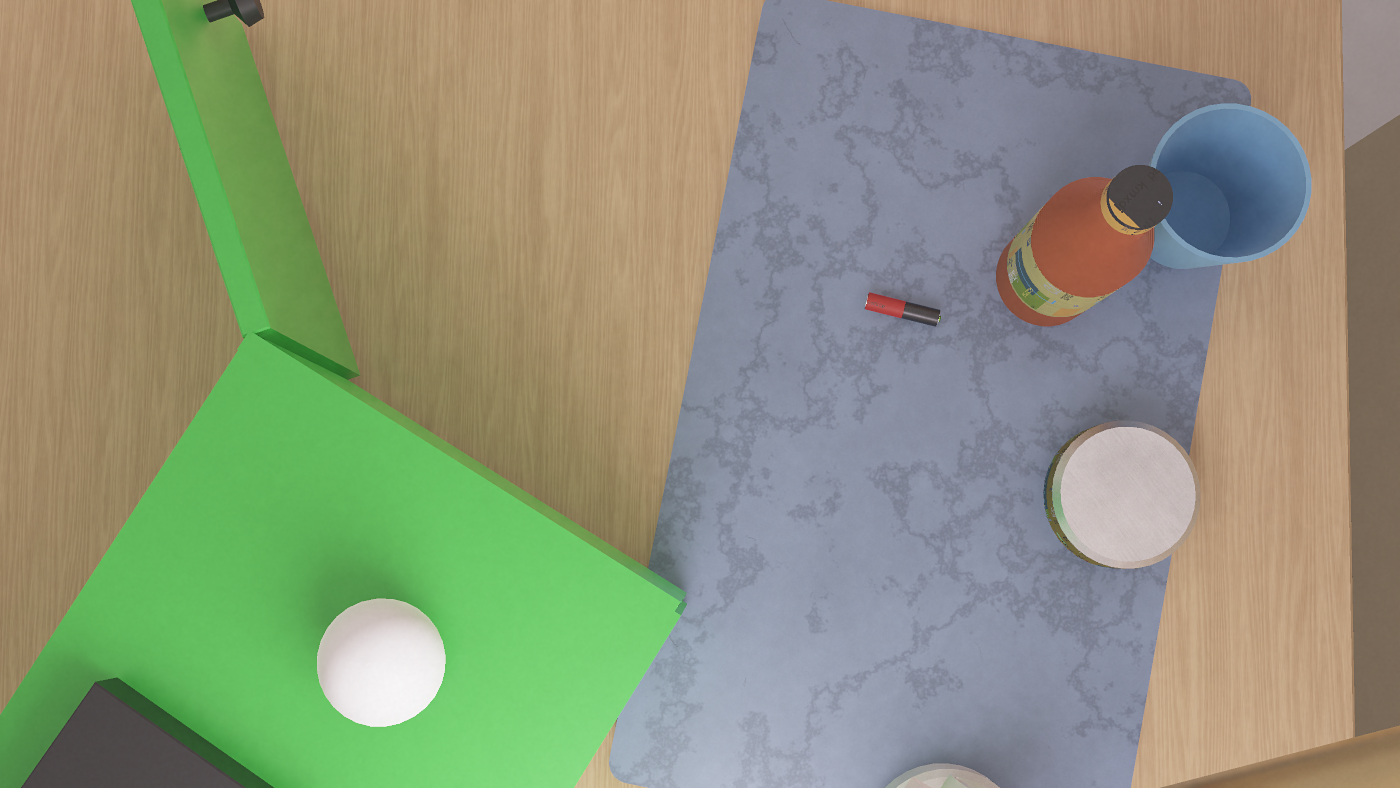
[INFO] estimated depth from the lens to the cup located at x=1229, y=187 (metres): 1.030
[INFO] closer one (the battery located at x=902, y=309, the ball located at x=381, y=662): ball
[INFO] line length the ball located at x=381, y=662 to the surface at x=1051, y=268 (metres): 0.397
